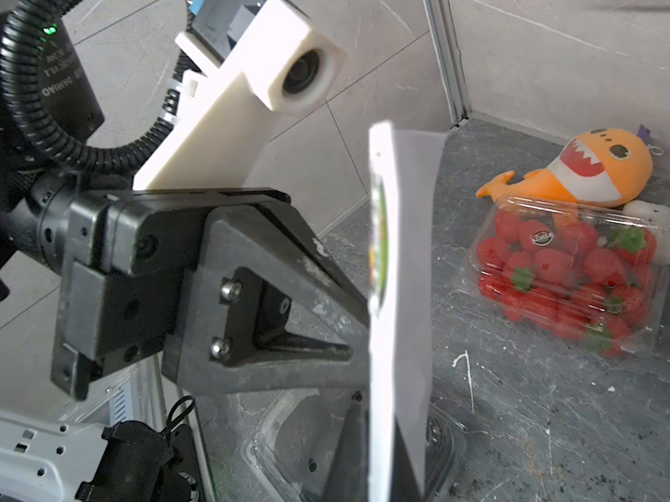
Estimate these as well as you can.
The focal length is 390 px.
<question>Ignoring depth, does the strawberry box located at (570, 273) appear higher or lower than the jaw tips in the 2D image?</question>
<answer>higher</answer>
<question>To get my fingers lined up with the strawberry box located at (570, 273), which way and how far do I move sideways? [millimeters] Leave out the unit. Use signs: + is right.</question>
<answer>216</answer>
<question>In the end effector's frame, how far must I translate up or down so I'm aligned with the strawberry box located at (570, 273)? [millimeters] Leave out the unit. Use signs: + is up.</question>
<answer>-179</answer>
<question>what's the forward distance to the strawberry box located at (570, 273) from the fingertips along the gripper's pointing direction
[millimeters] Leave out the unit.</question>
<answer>301</answer>
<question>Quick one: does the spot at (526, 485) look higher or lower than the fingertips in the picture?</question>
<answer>lower</answer>
